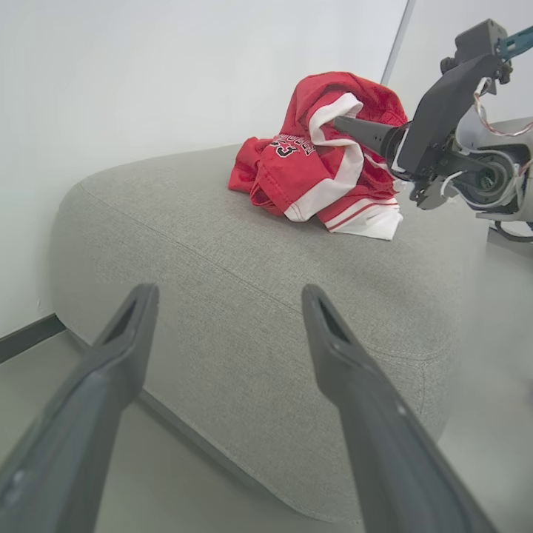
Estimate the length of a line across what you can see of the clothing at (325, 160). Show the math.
Physical span ≈ 17.0 cm
Edge pixels: (310, 218), (350, 73)
Span in the image = √((350 − 310)² + (218 − 73)²) = 150 px
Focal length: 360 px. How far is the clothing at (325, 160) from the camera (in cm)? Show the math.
Depth = focal length × physical span / span in the image = 360 × 17.0 / 150 = 40.8 cm
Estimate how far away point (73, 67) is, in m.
0.48
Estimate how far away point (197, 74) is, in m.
0.67
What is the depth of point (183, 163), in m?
0.55
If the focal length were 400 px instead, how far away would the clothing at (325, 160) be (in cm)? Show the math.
Depth = focal length × physical span / span in the image = 400 × 17.0 / 150 = 45.3 cm
